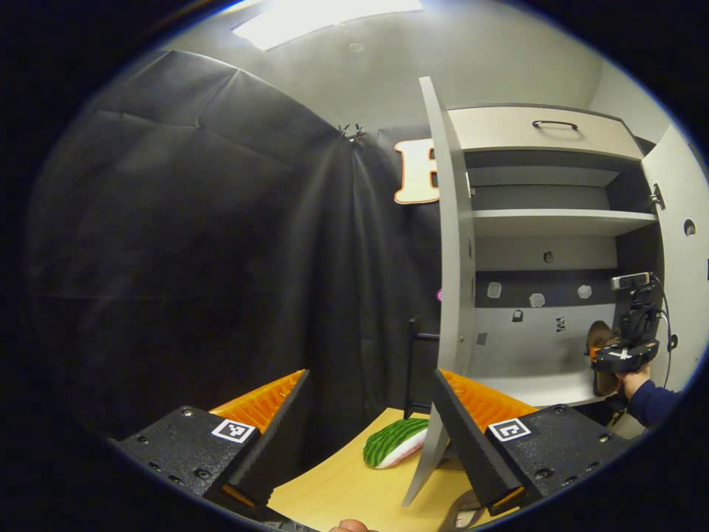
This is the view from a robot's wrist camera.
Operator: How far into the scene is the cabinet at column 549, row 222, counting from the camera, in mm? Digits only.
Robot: 374
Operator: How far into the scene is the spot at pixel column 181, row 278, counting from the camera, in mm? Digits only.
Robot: 356
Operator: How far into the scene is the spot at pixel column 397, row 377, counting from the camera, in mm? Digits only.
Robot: 833
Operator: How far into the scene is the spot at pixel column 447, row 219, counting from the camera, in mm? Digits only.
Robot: 186
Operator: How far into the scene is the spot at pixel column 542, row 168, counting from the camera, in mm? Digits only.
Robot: 398
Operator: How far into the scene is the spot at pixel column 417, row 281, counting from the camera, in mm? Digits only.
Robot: 809
